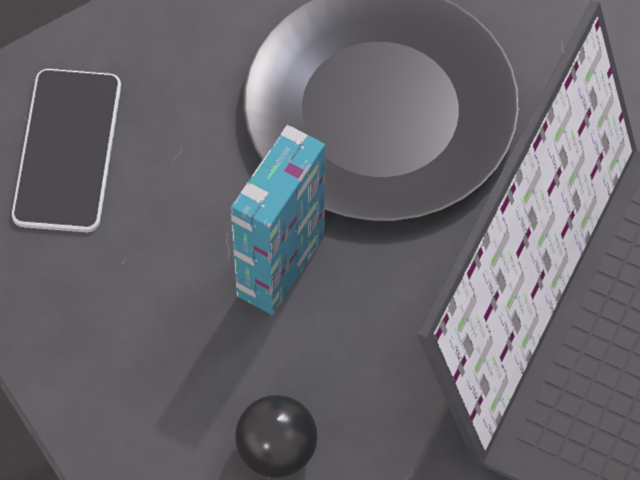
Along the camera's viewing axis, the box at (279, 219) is 1.6 m out.
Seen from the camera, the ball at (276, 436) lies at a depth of 1.6 m.
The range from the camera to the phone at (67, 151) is 1.8 m.
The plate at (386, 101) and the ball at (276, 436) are 0.4 m apart.
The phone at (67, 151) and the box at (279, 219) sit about 0.3 m from each other.
